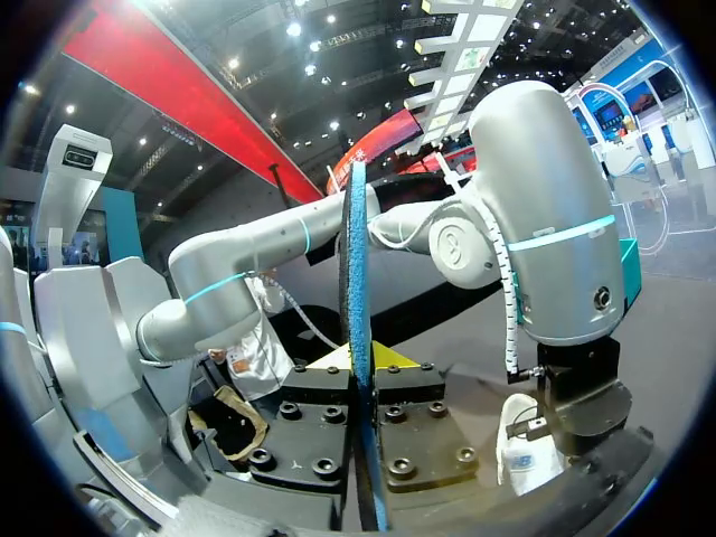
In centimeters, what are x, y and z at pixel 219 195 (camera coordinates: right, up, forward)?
(-440.3, 190.9, 616.7)

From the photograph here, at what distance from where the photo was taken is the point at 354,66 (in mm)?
4373

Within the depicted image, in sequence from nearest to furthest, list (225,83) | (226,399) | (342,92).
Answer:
1. (226,399)
2. (225,83)
3. (342,92)

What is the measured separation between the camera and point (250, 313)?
36.0 centimetres

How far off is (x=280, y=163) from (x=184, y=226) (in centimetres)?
381.8

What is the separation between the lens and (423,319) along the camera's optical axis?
2.637 meters

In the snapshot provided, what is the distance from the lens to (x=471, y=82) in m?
5.182

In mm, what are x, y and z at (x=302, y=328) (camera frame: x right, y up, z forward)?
(-691, -806, 2561)

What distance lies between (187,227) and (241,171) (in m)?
2.563

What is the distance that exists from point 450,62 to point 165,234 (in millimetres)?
10261

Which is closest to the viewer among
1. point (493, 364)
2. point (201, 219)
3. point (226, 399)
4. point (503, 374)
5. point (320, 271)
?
point (503, 374)

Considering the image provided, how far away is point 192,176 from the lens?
505.7 centimetres

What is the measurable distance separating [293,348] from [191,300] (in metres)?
2.538

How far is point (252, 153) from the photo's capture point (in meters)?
5.325

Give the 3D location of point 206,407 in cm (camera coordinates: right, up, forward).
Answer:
(-130.8, -125.4, 135.7)

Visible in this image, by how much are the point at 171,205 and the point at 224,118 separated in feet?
11.314

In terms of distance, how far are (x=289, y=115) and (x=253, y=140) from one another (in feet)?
3.663

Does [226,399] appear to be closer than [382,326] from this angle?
Yes

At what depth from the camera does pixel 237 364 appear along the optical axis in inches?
40.20

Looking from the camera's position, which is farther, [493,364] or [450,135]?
[450,135]

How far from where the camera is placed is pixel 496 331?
2.105ft

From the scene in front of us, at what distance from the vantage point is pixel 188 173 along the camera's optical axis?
16.001 feet

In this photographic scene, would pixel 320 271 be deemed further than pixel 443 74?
No
